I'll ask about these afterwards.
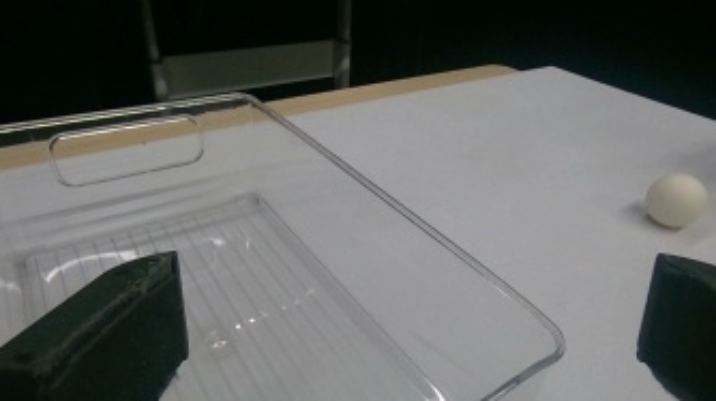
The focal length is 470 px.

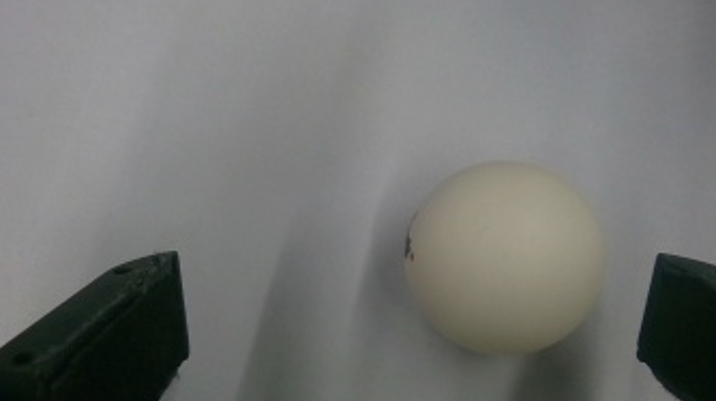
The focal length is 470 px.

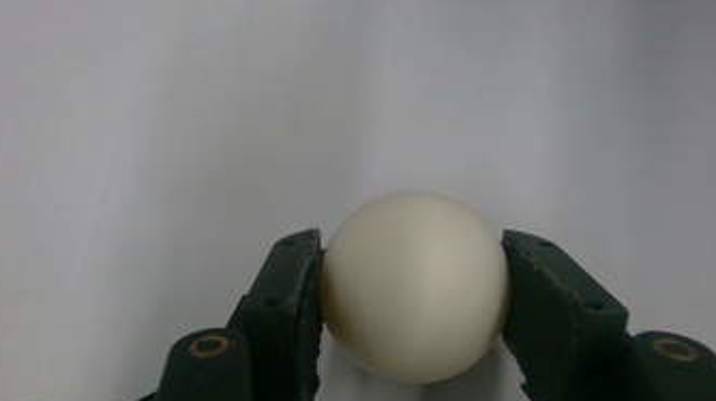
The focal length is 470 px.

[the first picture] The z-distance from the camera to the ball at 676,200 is 0.342 metres.
